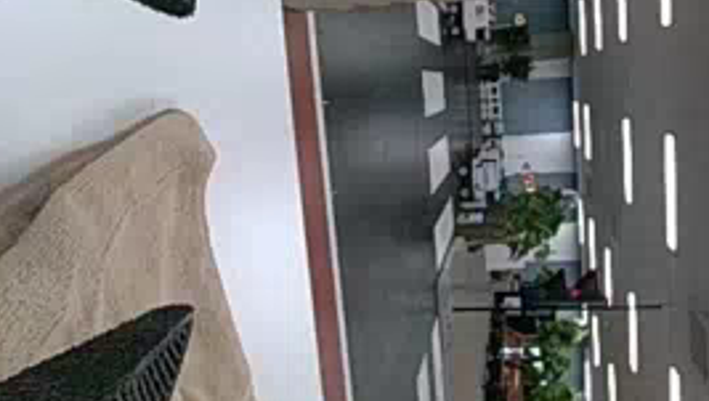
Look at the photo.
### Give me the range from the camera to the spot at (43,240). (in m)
0.29

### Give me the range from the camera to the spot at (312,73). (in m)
3.06

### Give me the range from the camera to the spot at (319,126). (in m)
3.15

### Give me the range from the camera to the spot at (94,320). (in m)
0.32

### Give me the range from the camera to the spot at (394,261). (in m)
4.76

